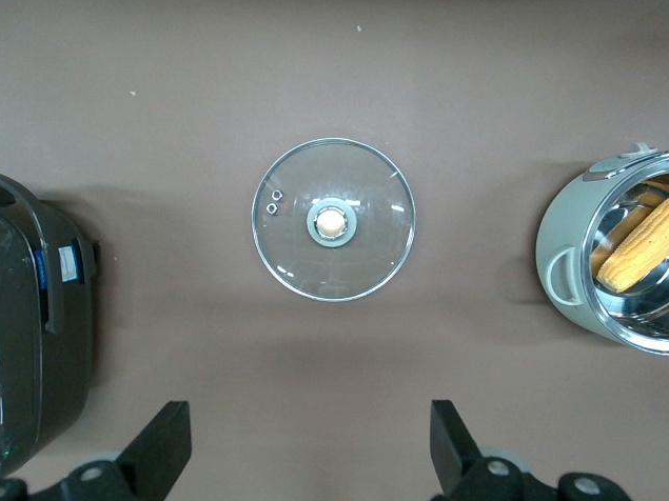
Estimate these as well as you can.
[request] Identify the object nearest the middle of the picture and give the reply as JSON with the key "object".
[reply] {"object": "round clear lid with a knob"}
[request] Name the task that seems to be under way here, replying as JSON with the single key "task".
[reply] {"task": "cooking or handling corn with a pot and its lid"}
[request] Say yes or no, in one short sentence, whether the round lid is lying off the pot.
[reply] Yes, the round lid is lying off the pot.
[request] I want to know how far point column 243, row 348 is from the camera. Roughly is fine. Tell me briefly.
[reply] 622 millimetres from the camera.
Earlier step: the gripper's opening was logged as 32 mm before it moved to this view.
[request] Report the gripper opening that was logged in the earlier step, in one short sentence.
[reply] The gripper opening was logged as 32 mm.
